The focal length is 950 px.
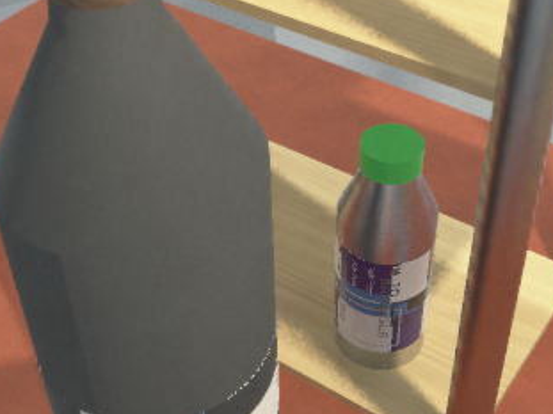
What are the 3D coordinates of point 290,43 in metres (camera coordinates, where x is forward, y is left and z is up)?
(1.201, -0.018, 0.209)

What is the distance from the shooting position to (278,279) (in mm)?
565

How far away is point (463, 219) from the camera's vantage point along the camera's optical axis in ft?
2.00

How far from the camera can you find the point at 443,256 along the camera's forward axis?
57.6 cm

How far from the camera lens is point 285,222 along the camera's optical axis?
23.67 inches

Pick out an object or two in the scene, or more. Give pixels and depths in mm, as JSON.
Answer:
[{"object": "bottle", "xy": [144, 269], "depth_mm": 267}]

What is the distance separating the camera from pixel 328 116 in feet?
2.27

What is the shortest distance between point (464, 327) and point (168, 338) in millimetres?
157

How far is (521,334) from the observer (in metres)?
0.53

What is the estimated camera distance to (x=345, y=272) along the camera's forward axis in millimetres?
479

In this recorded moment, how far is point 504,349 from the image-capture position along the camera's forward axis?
1.322ft

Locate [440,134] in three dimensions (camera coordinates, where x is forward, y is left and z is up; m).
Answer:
(0.674, -0.117, 0.052)
